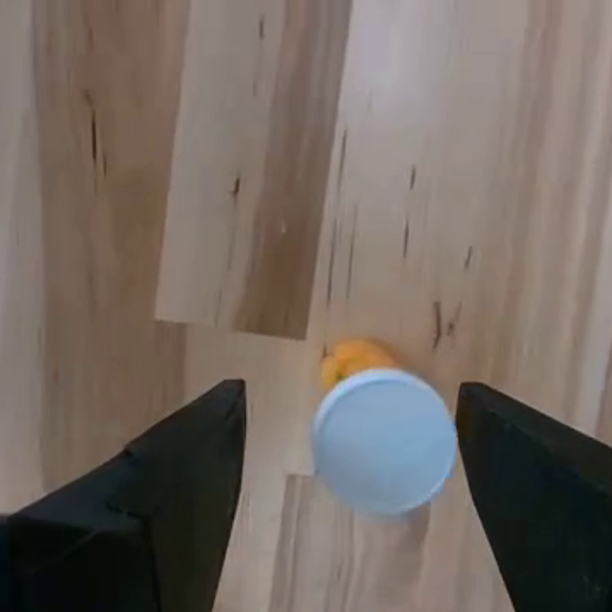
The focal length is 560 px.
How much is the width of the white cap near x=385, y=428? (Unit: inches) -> It measures about 1.1 inches.
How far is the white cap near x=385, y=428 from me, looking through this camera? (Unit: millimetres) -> It's about 101 millimetres away.
